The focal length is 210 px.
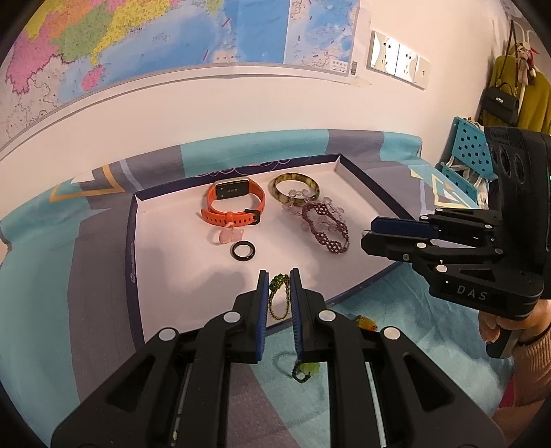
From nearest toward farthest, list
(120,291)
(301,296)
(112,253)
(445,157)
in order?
(301,296) < (120,291) < (112,253) < (445,157)

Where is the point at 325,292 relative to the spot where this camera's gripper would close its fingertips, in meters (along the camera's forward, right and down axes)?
(0.046, 0.043, 0.028)

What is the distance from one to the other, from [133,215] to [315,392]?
0.234 metres

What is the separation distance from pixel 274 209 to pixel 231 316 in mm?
176

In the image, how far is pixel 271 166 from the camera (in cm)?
26.9

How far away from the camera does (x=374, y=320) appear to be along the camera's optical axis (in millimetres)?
159

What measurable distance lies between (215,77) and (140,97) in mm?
106

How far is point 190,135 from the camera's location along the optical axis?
0.885 ft

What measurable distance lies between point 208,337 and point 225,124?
291 millimetres

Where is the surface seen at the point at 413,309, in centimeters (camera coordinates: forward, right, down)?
(16.6, 13.6, 8.7)

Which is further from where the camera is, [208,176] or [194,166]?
[194,166]

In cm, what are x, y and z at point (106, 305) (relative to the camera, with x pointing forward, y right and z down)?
(13.6, -15.8, 7.7)

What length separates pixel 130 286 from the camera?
0.130m

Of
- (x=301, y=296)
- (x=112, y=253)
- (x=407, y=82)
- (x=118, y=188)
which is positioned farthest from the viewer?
(x=407, y=82)

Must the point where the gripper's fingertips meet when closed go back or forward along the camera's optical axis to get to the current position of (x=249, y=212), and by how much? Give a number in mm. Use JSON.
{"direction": "forward", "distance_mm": 81}

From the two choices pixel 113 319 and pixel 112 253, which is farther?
pixel 112 253

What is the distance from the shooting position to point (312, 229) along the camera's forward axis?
217 mm

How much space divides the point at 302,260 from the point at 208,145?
0.677ft

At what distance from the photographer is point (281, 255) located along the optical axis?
201 mm

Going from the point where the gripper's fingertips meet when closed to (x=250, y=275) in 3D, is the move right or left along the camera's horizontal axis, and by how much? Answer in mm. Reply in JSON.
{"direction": "left", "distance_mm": 24}

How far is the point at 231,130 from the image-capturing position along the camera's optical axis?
0.961ft

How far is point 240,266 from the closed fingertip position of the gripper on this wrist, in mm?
66

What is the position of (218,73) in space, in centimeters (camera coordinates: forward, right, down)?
(22.9, -7.9, -20.0)

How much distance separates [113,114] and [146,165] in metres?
0.093

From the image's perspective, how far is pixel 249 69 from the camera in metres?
0.241

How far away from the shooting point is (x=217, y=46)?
19.8 centimetres

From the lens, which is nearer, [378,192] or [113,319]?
[113,319]
